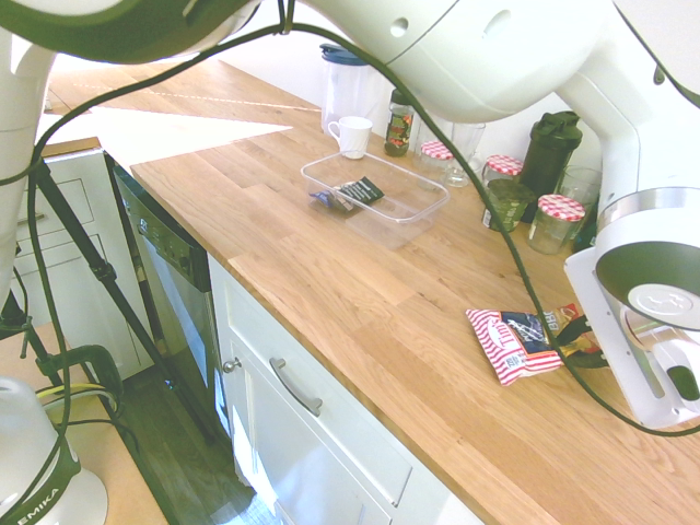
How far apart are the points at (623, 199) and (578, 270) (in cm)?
18.9
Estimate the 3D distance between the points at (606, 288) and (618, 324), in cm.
15.1
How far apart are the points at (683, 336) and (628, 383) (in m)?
0.11
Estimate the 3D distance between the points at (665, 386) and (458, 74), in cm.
39.0
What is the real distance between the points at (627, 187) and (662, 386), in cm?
22.1
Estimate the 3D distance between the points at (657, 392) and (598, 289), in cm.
11.3
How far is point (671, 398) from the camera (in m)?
0.40
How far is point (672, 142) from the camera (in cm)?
31.6
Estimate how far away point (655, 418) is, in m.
0.42
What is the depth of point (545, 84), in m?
0.20
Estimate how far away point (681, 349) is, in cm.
36.6
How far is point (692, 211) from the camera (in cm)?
28.3
